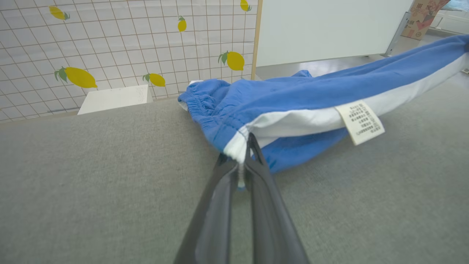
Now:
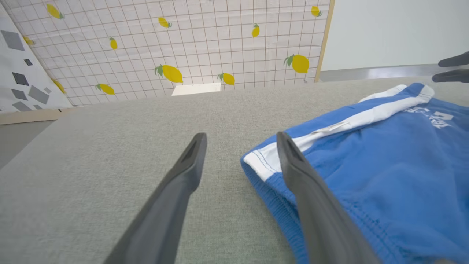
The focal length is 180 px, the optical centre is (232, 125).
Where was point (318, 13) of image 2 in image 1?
[248, 7]
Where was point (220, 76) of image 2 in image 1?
[145, 77]
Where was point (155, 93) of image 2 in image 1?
[62, 104]
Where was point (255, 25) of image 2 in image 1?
[180, 17]
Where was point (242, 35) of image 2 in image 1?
[167, 29]
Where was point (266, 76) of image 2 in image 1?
[201, 75]
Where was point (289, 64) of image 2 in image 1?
[224, 62]
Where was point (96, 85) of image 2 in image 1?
out of view
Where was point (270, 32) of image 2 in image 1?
[199, 26]
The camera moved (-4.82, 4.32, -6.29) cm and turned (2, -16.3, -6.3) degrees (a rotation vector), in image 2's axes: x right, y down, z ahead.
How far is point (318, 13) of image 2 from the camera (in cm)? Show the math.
In image 1: (248, 7)
Lens distortion: small
Corrected for the turn = (248, 7) rotated by (-2, 16.3, 6.3) degrees = (315, 12)
Parallax in x = 315 - 318 = -3 px, too small to triangulate
Depth ≈ 69.6 cm
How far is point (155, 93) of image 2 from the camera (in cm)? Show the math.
In image 1: (62, 104)
Lens distortion: too large to triangulate
Depth ≈ 90.1 cm
